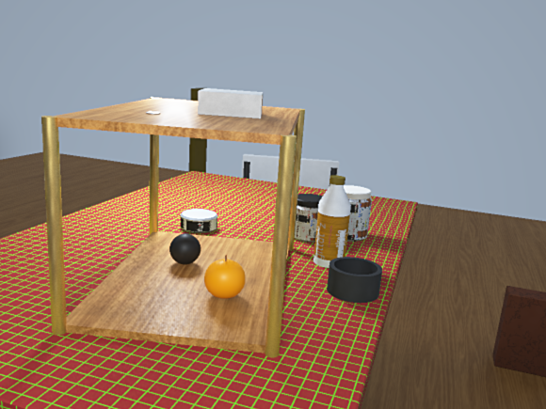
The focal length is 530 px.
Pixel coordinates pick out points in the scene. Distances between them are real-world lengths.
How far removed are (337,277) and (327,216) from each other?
15.7cm

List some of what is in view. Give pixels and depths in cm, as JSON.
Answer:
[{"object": "ball", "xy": [184, 248], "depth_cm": 93.3}, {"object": "can", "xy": [199, 221], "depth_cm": 116.9}, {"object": "bottle", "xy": [332, 223], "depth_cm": 100.6}]

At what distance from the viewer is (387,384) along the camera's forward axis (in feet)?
7.058

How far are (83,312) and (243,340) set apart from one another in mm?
240

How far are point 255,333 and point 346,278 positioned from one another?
21.2cm

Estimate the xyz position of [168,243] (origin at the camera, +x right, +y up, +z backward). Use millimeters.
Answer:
(-214, -79, -1070)

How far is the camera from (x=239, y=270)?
2.695 ft

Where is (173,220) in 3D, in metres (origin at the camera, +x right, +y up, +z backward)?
(-0.238, -0.039, -1.262)

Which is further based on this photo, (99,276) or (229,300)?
(99,276)

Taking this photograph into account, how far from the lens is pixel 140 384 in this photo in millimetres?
621

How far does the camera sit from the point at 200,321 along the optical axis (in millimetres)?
757

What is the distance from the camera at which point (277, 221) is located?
0.651 m

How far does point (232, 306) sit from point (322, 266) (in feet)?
0.910

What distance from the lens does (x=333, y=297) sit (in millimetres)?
895

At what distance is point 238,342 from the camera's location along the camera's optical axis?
70.6 cm

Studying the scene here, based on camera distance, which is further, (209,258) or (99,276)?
(209,258)

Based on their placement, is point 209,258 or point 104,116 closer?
point 104,116

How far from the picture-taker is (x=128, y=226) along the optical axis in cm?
119.7
